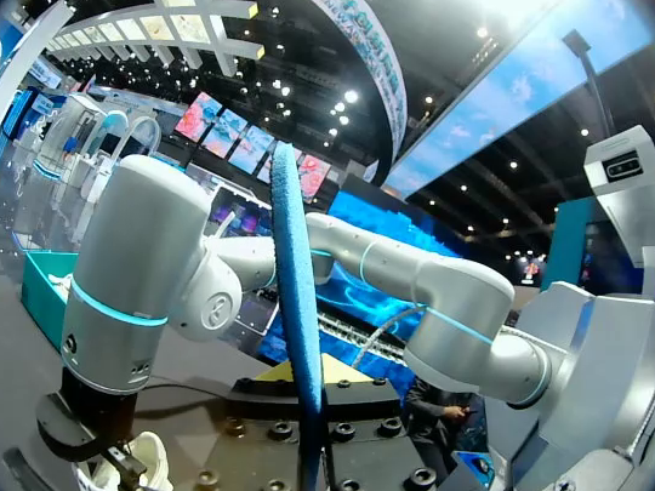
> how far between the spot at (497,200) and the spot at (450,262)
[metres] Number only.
5.91
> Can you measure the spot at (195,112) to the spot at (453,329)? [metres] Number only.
7.06
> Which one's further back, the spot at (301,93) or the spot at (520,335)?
spot at (301,93)
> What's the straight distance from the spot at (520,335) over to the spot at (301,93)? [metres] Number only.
5.57
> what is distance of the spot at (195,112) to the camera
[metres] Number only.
5.30
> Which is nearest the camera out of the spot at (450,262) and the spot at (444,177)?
spot at (450,262)
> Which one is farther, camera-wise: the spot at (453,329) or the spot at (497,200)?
spot at (497,200)
